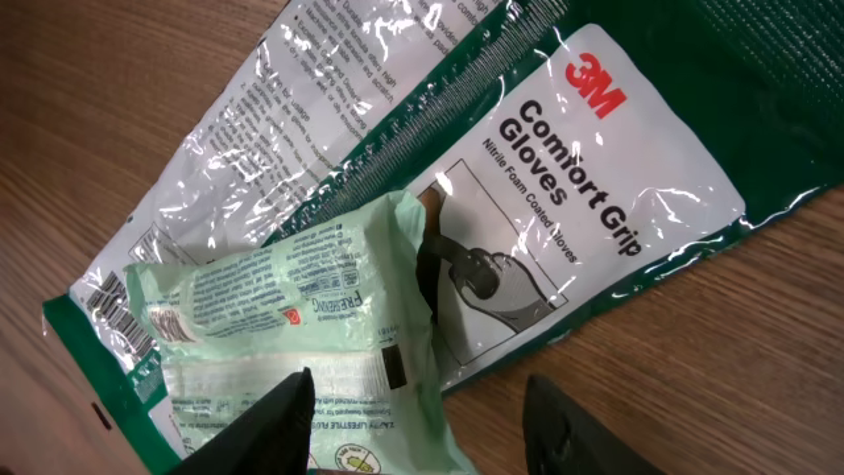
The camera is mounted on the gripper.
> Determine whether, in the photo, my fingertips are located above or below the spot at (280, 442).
above
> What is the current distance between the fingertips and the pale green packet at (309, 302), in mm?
42 millimeters
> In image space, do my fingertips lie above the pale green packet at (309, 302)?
no
